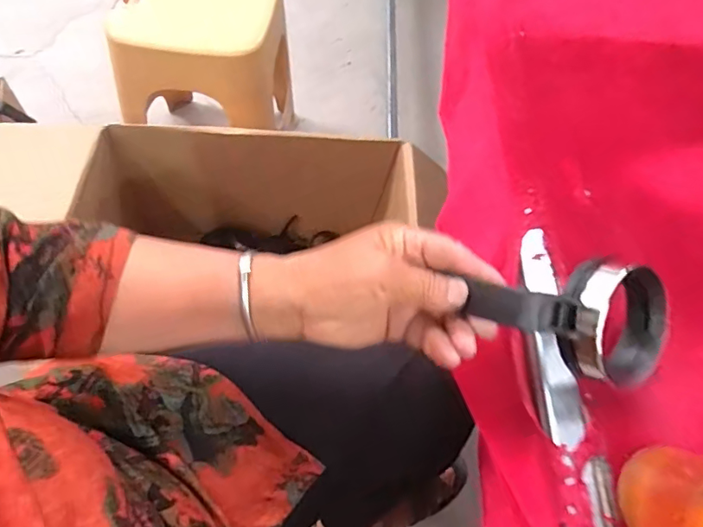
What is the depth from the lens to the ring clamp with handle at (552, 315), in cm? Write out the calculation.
Opposite edges: (465, 300), (666, 332)
Actual size across the line of sight ≈ 11.7 cm
Size in pixels = √((666 - 465)² + (332 - 300)²) = 204 px
Focal length ≈ 500 px
Depth = focal length · actual size / size in pixels = 500 · 11.7 / 204 = 28.7 cm
